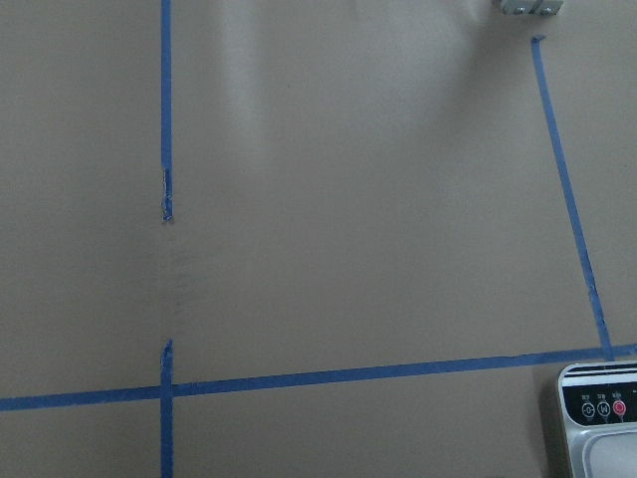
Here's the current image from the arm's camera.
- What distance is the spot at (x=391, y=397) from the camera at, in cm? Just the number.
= 40.4
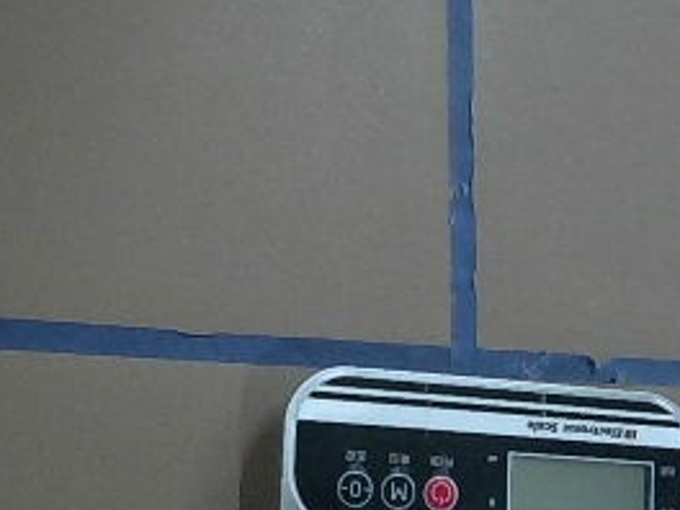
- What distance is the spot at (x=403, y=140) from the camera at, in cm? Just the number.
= 42.5
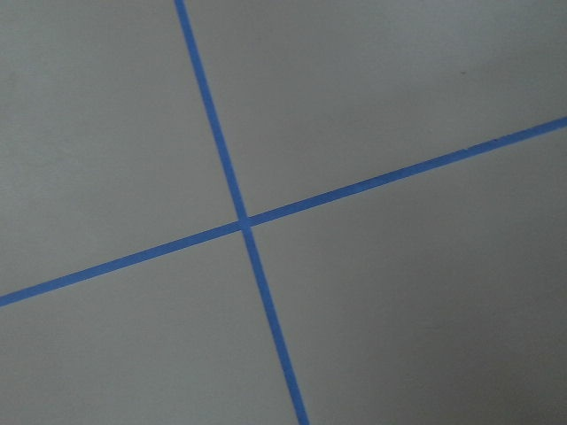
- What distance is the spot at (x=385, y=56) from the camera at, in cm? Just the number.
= 42.9
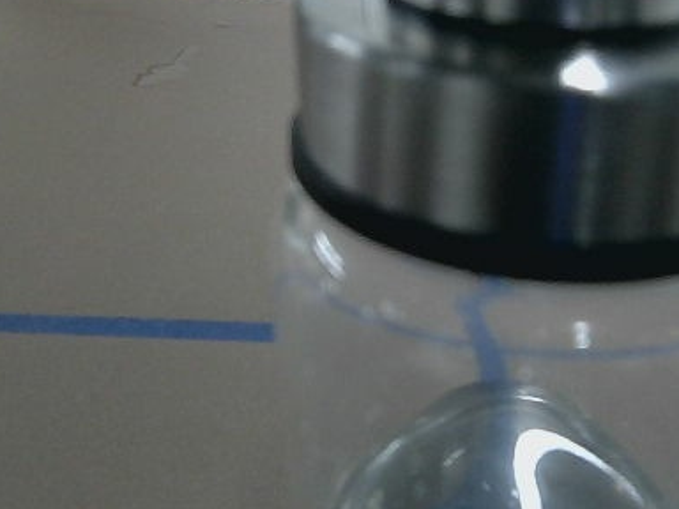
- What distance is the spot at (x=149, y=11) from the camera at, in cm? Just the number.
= 59.7
